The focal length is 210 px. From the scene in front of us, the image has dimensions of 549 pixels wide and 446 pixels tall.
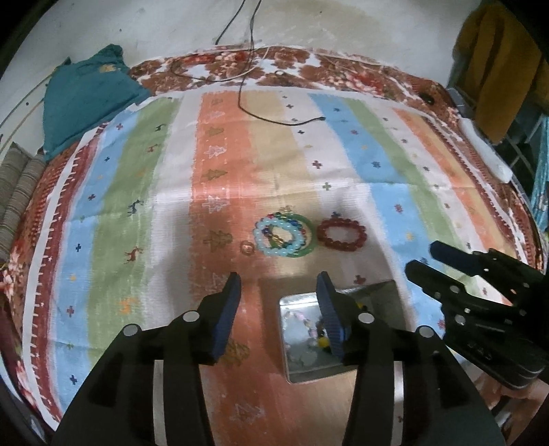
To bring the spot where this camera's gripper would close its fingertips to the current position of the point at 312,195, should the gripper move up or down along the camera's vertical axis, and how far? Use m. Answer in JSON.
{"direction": "up", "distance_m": 0.088}

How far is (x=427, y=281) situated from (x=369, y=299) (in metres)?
0.135

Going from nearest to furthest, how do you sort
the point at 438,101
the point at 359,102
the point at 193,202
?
the point at 193,202, the point at 359,102, the point at 438,101

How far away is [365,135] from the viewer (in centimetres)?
47.2

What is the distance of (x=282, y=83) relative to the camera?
57.9 cm

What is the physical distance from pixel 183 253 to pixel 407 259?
34.6cm

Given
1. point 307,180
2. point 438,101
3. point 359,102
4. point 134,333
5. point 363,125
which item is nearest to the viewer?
point 134,333

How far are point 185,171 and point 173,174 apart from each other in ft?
0.070

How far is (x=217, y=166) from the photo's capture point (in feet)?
1.176

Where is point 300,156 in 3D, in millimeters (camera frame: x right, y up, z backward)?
(43, 136, -393)

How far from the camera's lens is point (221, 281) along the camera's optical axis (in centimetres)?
25.2

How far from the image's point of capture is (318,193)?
351 mm

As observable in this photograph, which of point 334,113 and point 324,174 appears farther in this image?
point 334,113

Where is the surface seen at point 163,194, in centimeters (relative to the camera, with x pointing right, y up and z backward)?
(-18.9, 5.2, -30.8)

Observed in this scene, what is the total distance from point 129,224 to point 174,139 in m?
0.213

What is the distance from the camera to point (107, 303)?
0.210 meters

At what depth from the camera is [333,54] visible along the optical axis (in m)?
0.687

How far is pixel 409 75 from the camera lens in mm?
745

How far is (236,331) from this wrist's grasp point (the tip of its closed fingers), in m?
0.137

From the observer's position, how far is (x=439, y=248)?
149 mm

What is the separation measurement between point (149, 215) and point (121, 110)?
441 mm

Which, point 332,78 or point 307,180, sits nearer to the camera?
point 307,180

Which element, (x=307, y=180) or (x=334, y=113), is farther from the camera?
(x=334, y=113)

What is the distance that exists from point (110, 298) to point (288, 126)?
477mm

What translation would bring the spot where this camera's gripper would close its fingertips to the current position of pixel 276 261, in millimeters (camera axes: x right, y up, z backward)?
(-2, -13, -152)

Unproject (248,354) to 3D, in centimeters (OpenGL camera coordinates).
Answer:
(-3.4, -14.8, -21.1)

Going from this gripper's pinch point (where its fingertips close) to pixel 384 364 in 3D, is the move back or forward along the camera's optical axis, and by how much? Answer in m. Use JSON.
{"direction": "back", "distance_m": 0.079}
